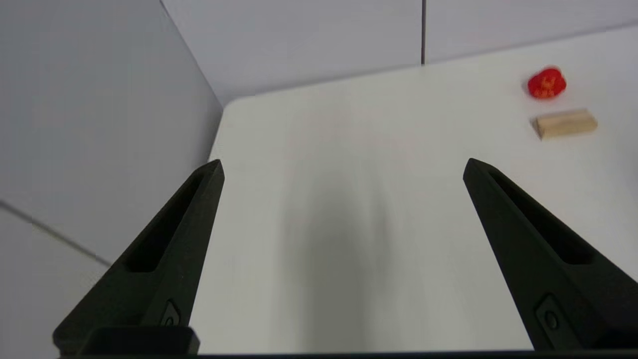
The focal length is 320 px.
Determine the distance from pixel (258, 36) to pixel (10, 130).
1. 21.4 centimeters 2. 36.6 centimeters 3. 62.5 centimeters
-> 2
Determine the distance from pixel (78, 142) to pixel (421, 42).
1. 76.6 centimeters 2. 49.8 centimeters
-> 2
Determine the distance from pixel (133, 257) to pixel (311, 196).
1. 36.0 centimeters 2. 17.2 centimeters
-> 1
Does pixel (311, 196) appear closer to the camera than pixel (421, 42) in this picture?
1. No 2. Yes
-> 2
